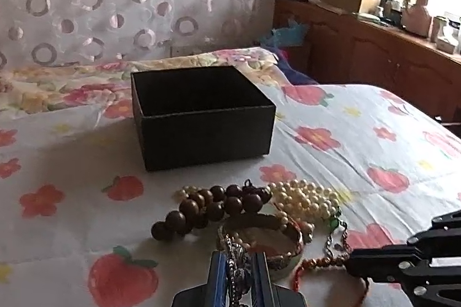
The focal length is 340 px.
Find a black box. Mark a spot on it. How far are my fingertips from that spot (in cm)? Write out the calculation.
Where the fingertips would meet: at (238, 266), depth ≈ 13.1 cm
Black box: at (204, 116), depth ≈ 29.2 cm
Forward = object depth - fingertip depth = 29.2 - 13.1 = 16.1 cm
Right of the fingertips ≈ -3.0 cm
Down from the fingertips ≈ -8.8 cm
Distance = √(forward² + right² + down²) = √(16.1² + (-3.0)² + (-8.8)²) = 18.6 cm
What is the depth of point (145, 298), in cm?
20.3
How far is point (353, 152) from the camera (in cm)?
37.6
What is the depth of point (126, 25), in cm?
187.6
